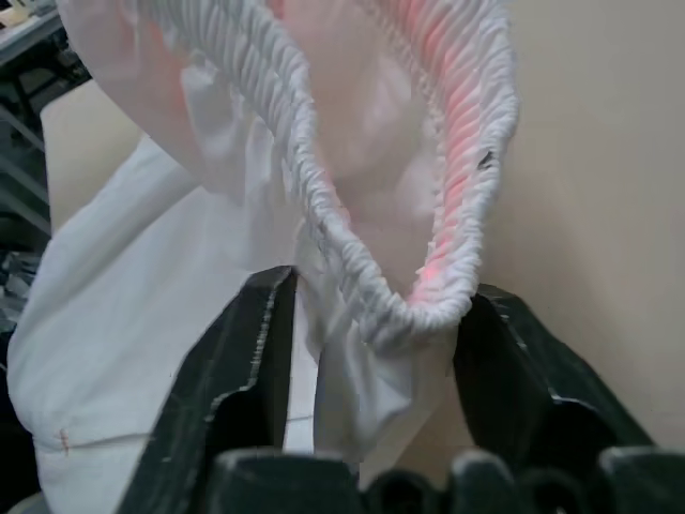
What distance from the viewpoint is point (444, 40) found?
0.277 ft

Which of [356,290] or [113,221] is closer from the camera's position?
[356,290]

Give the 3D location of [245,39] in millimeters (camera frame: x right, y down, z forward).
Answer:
(-18, -43, 83)

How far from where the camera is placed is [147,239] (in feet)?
0.817

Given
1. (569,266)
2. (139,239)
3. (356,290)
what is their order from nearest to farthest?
(356,290), (569,266), (139,239)

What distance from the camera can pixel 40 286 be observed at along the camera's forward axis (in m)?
0.269

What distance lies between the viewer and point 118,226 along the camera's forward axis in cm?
26.4

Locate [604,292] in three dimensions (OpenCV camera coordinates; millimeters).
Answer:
(86, 12, 134)

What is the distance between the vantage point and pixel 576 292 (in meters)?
0.137

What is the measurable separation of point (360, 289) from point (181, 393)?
1.19 inches

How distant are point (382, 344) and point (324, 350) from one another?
2.2cm

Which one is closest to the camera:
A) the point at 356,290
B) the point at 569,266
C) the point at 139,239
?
the point at 356,290

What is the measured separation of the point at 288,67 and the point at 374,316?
0.156ft

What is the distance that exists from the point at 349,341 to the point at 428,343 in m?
0.016

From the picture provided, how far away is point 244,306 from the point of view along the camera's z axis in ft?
0.230

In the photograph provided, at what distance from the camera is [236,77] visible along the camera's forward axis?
92mm

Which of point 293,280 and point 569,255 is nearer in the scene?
point 293,280

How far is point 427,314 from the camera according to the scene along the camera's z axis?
0.065 metres

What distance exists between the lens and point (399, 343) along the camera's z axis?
0.066 meters

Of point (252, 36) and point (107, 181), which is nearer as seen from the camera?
point (252, 36)

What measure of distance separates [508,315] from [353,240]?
0.091 ft

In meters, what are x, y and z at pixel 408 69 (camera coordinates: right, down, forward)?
(0.016, -0.043, 0.096)
